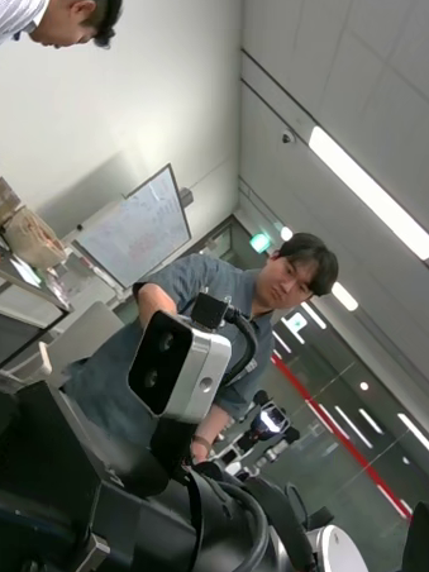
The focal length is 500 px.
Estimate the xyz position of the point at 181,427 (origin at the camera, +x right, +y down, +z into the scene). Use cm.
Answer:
(-1.5, 6.5, 22.9)

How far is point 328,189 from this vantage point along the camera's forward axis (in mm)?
4422

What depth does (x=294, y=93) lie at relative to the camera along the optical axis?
3.786m

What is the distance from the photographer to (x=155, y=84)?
11.285 ft

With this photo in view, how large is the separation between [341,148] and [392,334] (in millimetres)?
2426

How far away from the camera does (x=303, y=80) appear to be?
3579 mm

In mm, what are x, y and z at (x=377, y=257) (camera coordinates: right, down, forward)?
(1459, -259, 4525)

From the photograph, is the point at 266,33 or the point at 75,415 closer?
the point at 75,415

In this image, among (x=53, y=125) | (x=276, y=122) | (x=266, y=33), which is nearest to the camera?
(x=53, y=125)

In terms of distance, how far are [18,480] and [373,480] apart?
5.994 m

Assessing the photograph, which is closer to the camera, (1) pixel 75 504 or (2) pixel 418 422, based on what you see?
(1) pixel 75 504

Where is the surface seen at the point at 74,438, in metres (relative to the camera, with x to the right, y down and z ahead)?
(-0.056, 0.060, 0.195)

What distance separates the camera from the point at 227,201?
6.223m

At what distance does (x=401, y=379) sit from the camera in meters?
5.908

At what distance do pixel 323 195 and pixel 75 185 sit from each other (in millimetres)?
2234

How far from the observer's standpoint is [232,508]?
25.4 centimetres

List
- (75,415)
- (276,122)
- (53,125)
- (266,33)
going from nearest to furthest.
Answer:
(75,415) < (53,125) < (266,33) < (276,122)

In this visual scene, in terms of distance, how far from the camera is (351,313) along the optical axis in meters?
6.043

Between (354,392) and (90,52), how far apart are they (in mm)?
4653

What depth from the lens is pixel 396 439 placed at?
225.04 inches

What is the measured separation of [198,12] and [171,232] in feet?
7.593

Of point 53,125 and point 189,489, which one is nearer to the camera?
point 189,489

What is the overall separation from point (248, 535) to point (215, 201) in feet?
18.986
